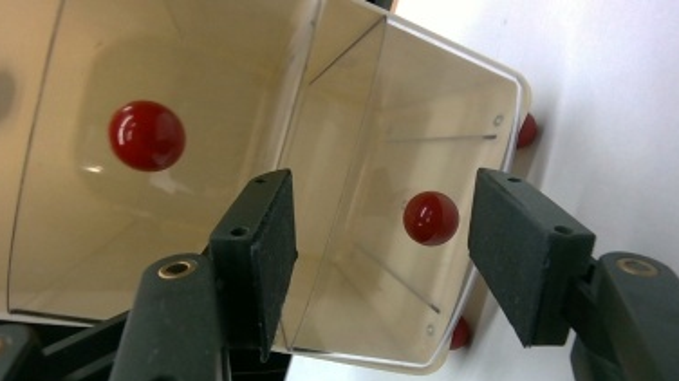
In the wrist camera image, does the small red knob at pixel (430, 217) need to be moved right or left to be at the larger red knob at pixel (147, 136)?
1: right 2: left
2
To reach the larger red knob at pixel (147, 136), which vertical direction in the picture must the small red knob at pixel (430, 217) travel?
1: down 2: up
2
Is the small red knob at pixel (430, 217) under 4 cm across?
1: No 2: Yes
2
